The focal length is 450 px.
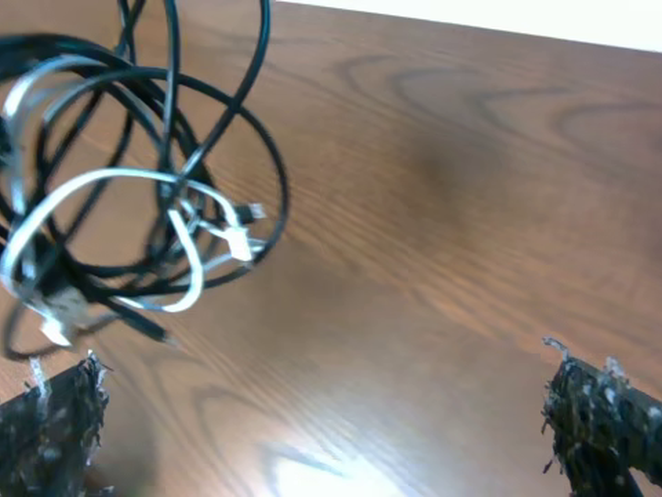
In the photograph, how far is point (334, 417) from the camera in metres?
0.464

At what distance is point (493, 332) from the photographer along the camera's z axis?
0.439 meters

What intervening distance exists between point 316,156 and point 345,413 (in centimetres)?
31.9

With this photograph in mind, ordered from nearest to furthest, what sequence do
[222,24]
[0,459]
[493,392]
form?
[0,459] < [493,392] < [222,24]

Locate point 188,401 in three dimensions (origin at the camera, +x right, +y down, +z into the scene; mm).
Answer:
(-172, 183, 531)

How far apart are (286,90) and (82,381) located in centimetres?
62.3

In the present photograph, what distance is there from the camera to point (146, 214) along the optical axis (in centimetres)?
66.6

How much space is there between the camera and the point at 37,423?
72 millimetres

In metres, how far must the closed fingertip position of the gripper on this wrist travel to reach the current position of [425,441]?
0.374

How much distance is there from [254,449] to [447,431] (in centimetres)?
20.6

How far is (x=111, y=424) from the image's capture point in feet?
1.833

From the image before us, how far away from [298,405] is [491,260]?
0.254 meters

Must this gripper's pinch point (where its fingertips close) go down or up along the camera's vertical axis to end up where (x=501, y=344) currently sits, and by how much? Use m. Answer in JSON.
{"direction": "down", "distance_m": 0.057}

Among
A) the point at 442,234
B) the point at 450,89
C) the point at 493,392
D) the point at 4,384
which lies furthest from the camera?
the point at 4,384

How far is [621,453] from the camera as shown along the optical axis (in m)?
0.077

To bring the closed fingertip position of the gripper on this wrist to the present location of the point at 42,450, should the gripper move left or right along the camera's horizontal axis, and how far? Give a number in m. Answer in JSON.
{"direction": "left", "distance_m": 0.046}

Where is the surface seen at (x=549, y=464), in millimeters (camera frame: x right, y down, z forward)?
(186, 184, 386)

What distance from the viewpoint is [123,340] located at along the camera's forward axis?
23.60 inches

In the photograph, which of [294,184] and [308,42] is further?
[308,42]

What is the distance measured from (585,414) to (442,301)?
390 millimetres

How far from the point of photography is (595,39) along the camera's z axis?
50.2 centimetres

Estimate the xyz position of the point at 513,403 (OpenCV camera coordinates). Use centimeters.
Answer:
(16.6, 14.1, 41.1)

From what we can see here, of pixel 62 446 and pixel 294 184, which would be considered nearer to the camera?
pixel 62 446

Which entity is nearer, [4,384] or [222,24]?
[4,384]

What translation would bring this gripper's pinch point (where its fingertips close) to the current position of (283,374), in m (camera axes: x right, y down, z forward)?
(-0.050, 0.107, 0.405)

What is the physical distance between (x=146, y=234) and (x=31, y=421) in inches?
24.59

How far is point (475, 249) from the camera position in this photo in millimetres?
474
